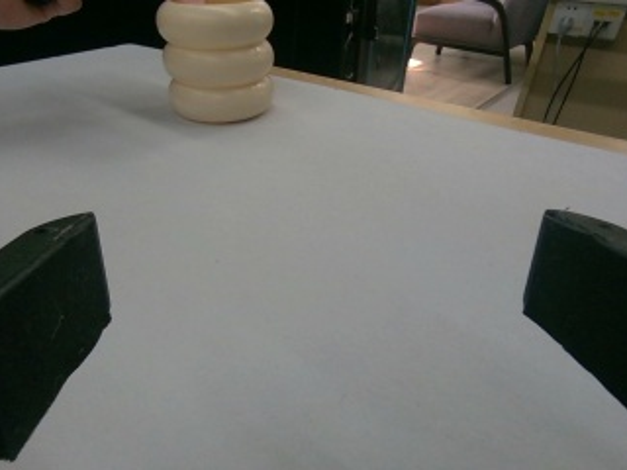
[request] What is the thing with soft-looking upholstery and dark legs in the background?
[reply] It's an upholstered chair or seat.
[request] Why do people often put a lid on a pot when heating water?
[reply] A lid keeps the heat in, so the water boils sooner.
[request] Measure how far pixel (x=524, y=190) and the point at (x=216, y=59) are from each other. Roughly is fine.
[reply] 26 centimetres.
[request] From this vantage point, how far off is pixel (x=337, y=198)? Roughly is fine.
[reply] 29 centimetres.
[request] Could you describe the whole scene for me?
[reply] A pale tabletop fills most of the view, with two dark gripper jaws reaching in from the left and right. A cream-coloured object with three stacked rounded rings stands near the back of the table, and part of a hand shows at the upper left. Beyond the table there is an upholstered seat on a light floor, and some sockets with cables on the right.
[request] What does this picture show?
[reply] It shows a mostly empty pale table seen from between two dark gripper jaws, with a cream ringed object towards the back.
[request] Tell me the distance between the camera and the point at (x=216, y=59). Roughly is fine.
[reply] 35 centimetres.
